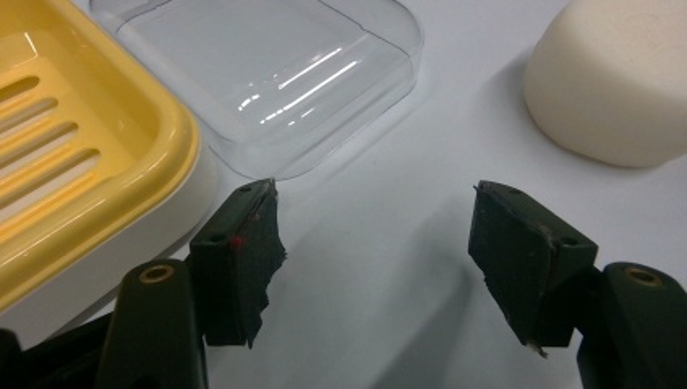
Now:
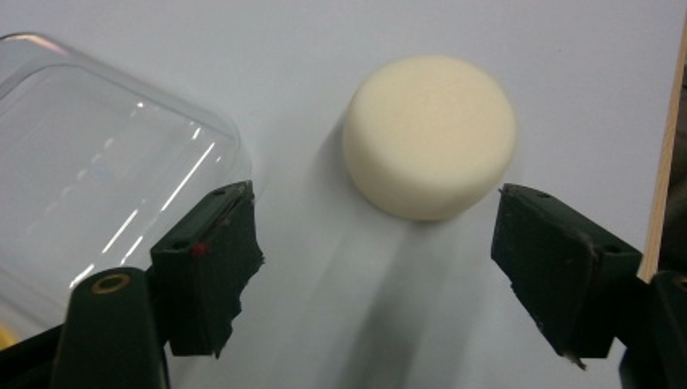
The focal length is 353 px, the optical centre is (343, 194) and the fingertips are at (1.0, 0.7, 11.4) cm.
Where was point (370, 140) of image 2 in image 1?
[587, 41]
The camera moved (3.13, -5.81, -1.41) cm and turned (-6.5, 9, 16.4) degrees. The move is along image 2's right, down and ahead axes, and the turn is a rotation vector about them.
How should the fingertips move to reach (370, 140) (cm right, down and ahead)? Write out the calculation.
Same point in image 1: (587, 41)
Lens distortion: small
Corrected for the turn = (587, 41) rotated by (6.5, -9, -16.4) degrees = (470, -49)
Disparity in y = -49 - 140 = -189 px
Pixels from centre = -49 - 194 = -243 px
Depth = (focal length × move down - pixels from centre × move ahead) / disparity = (353 × (-5.81) - (-243) × (-1.41)) / (-189) = (-2050.93 - 342.63) / (-189) = -2393.56 / (-189) = 12.7 cm
Right of the camera = (x - centre x) × depth / focal length = (370 - 343) × 12.7 / 353 = 1.0 cm
Down from the camera = (y - centre y) × depth / focal length = (140 - 194) × 12.7 / 353 = -1.9 cm
From the fingertips = (right, down, depth) - fingertips = (1.0, -1.9, 12.7) - (1.0, 0.7, 11.4) = (0.0, -2.6, 1.3) cm
If I closed now, would that point be between the fingertips? no
